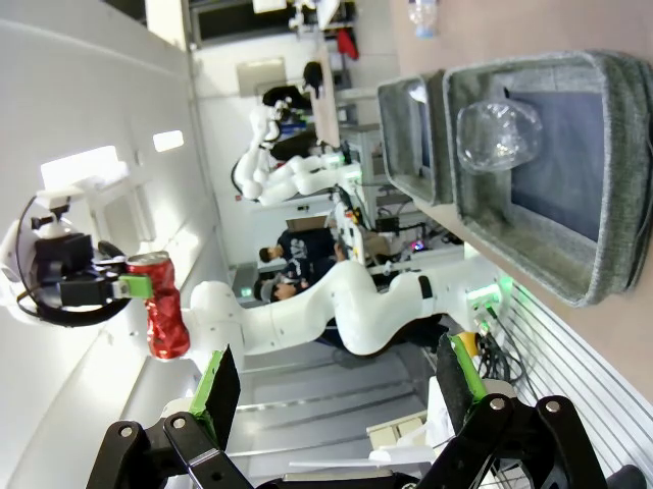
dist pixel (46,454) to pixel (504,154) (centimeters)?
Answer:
roughly 220.2 cm
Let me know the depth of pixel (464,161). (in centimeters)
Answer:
roughly 45.3 cm
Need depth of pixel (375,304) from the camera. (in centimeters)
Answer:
roughly 79.6 cm
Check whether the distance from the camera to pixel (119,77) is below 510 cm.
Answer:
yes
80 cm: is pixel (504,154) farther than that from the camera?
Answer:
no
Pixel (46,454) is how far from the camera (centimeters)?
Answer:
roughly 131.2 cm
